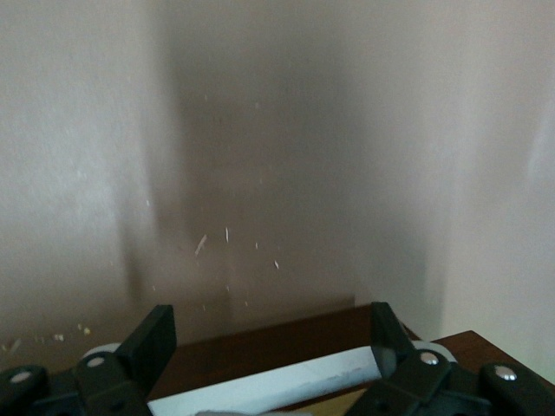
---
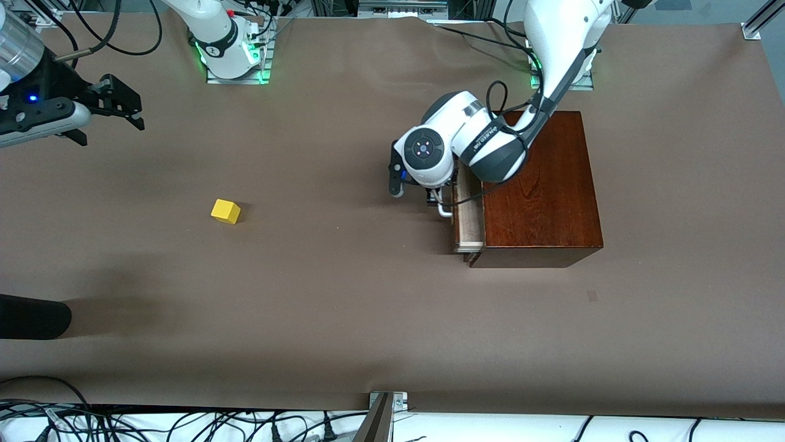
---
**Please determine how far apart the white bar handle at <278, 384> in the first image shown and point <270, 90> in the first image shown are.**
0.194m

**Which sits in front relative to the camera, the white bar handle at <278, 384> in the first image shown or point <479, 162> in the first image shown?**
the white bar handle at <278, 384> in the first image shown

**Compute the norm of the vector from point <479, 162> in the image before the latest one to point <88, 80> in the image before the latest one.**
0.332m

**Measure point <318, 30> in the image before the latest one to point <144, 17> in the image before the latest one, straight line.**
0.120m

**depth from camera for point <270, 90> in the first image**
0.247m

